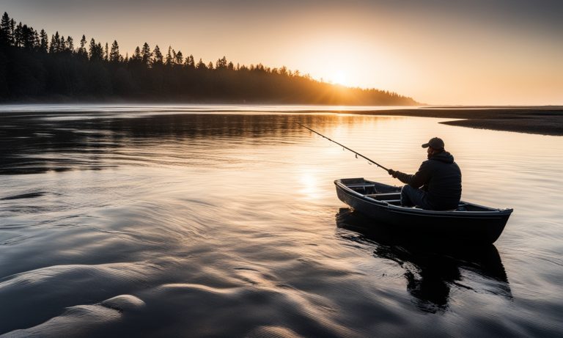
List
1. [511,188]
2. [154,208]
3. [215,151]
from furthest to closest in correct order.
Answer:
1. [215,151]
2. [511,188]
3. [154,208]

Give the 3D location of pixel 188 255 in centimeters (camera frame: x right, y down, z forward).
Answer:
(-191, 178, 826)

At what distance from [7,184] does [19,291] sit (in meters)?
10.3

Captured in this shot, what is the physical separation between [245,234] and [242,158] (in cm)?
1359

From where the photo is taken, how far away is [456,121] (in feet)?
218

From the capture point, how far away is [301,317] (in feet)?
19.5

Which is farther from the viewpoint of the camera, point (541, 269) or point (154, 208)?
point (154, 208)

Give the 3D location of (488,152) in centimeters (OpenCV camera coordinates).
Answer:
(1377, -107, 2666)

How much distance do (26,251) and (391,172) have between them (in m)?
8.68

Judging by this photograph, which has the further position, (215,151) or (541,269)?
(215,151)

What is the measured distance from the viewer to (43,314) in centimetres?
573

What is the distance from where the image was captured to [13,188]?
14.2 meters

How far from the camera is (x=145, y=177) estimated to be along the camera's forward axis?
54.3 ft

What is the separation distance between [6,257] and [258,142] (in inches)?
957

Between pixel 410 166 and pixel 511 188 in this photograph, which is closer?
pixel 511 188

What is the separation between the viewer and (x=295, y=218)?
11461mm

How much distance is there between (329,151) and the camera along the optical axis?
2806cm

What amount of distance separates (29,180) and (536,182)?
2069 cm

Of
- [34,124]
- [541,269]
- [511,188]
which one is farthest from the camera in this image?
[34,124]

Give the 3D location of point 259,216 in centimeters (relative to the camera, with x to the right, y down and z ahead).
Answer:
(-62, 137, 1153)

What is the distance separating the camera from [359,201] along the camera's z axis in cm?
1113

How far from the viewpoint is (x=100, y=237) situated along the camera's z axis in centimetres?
919

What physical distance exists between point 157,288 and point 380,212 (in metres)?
5.92
